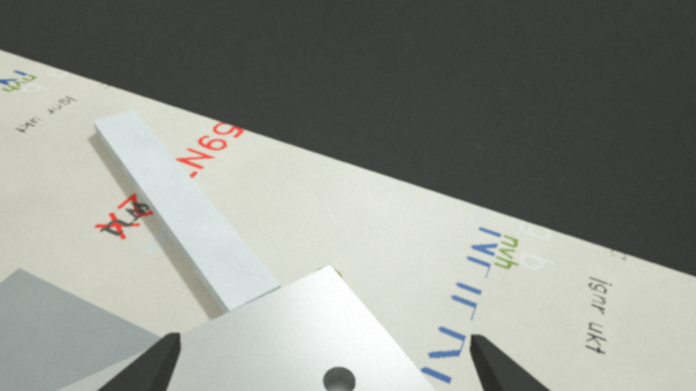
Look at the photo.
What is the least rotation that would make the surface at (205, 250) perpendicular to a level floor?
90°.
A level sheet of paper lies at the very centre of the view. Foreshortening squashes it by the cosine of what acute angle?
50°.
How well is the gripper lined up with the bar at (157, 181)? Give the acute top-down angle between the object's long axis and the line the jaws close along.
54°.
